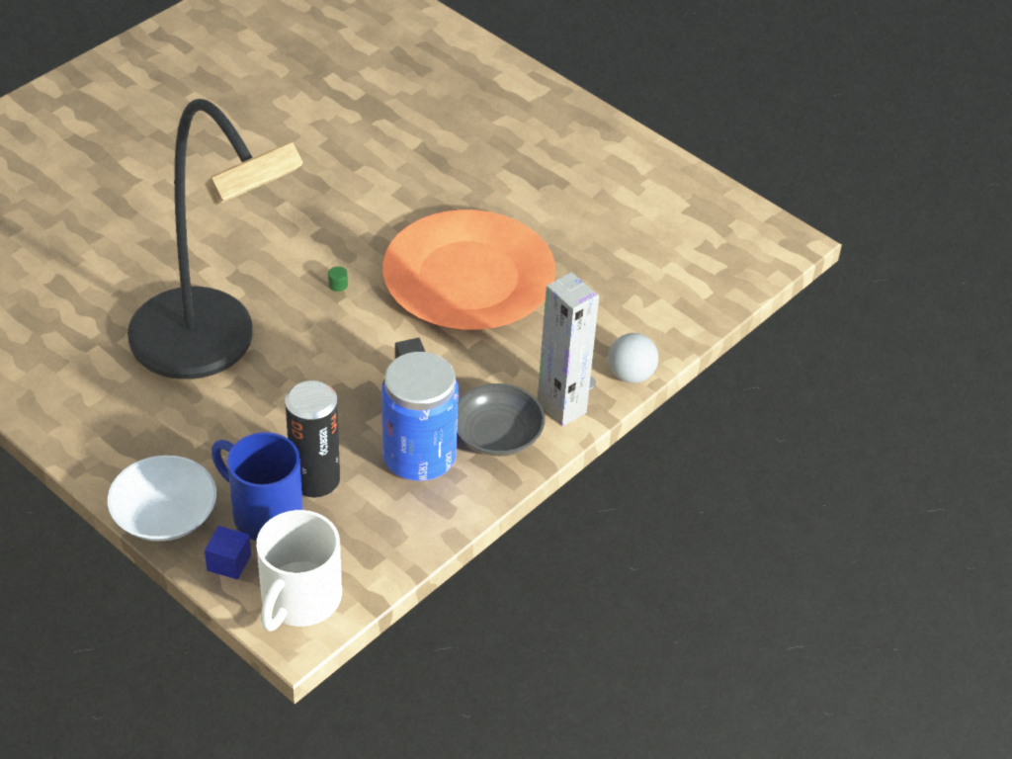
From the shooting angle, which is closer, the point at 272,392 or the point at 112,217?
the point at 272,392

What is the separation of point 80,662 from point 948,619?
127.6 cm

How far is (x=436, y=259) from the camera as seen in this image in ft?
7.380

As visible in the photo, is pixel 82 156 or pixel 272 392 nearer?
pixel 272 392

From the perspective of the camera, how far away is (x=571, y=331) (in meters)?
1.970

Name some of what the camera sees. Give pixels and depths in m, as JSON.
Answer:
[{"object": "block", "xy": [227, 552], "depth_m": 1.900}, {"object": "can", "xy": [314, 436], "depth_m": 1.920}]

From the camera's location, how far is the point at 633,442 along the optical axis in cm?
302.2

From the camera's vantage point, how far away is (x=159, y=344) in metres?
2.116

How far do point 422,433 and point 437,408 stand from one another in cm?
3.4

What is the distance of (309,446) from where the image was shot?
6.335 feet

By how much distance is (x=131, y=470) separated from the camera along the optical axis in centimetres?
197.7

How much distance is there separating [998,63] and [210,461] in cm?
227.0

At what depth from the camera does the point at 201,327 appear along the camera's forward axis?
84.13 inches

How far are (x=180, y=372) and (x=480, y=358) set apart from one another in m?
0.339

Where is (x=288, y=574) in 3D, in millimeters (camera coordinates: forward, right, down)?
(1823, -211, 189)

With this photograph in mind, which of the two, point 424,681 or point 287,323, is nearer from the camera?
point 287,323

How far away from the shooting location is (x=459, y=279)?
2228 millimetres

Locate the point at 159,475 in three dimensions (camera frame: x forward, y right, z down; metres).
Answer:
(1.991, -0.367, 0.102)
